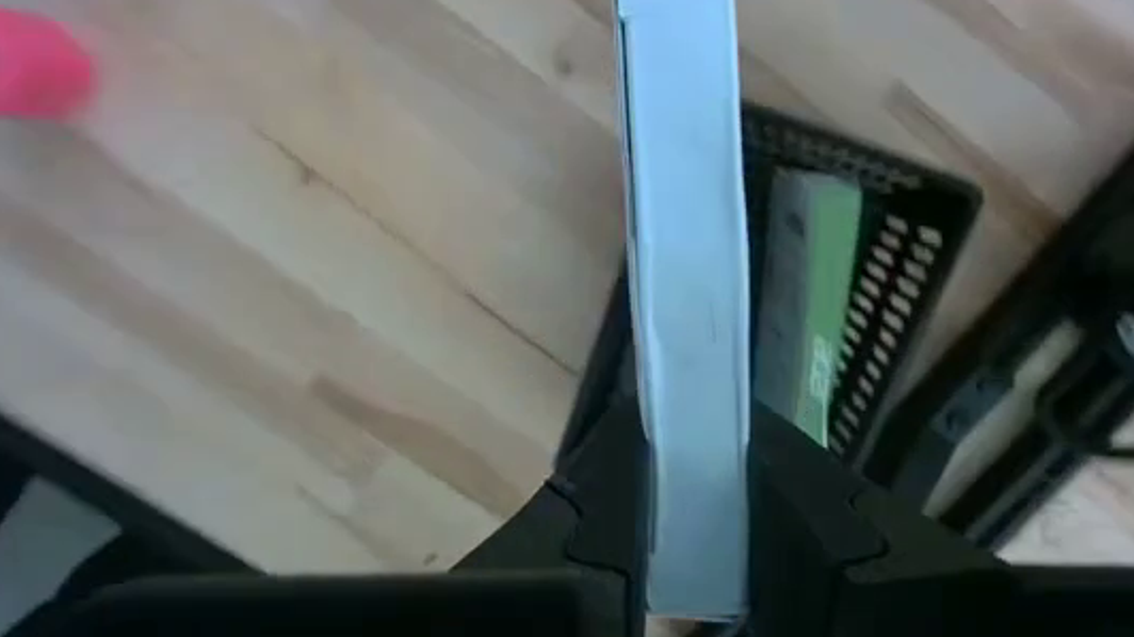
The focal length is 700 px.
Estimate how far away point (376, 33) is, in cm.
28.1
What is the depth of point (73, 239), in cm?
30.6
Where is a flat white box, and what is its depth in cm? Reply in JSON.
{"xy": [678, 237], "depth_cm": 8.6}
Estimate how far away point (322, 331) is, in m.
0.316
